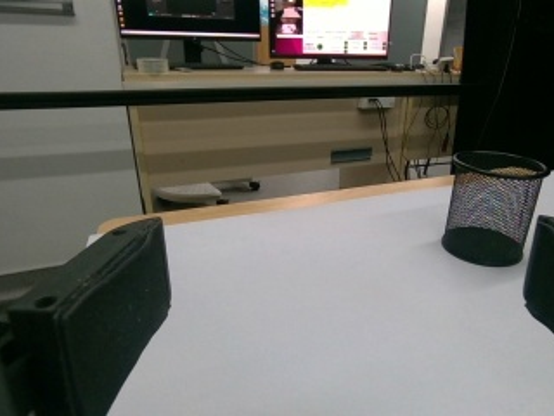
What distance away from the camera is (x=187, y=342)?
0.917 feet

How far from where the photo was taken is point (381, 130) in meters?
1.706

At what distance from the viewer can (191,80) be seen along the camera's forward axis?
136.5cm

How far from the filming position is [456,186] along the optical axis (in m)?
0.374

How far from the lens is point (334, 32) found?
1.792m

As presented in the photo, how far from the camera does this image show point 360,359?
0.844 feet

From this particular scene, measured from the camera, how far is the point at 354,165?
1.739 metres

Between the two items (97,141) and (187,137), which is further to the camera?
(187,137)

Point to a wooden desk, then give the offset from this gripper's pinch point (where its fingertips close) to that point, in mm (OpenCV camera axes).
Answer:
(284,130), offset (18, -330, 1464)

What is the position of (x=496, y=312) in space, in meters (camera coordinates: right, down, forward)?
(0.182, 0.087, 0.297)

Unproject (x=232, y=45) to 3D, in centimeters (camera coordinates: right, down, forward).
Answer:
(-21.9, -82.1, 192.2)

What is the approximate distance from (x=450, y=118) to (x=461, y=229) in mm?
1628

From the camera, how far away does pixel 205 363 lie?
0.852 feet

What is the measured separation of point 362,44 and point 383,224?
1638mm

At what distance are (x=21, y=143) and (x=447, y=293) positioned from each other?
1.392 m

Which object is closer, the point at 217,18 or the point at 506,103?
the point at 506,103

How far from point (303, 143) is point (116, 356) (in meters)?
1.589

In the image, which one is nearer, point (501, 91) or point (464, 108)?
point (501, 91)
